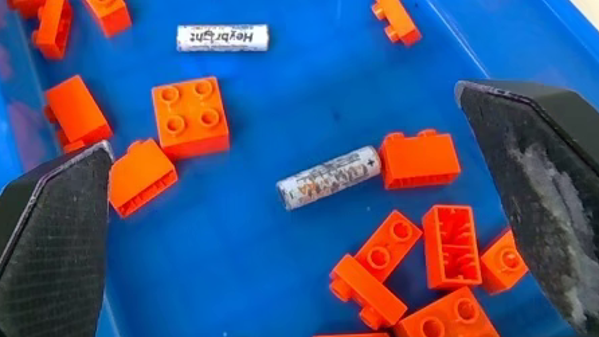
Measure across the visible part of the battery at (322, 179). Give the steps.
Real span ≈ 4.6 cm
Edge pixels: (280, 197), (379, 157)
Span in the image = sqrt((379 - 280)^2 + (197 - 157)^2) = 107 px
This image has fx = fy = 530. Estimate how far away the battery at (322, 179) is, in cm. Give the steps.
Distance from the camera = focal length * real span / span in the image = 530 * 4.6 / 107 = 22.8 cm
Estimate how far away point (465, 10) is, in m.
0.251
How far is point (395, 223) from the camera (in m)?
0.210
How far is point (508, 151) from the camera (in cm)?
8.3
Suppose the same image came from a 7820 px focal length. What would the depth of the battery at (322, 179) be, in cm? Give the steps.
Distance from the camera = focal length * real span / span in the image = 7820 * 4.6 / 107 = 336.2 cm
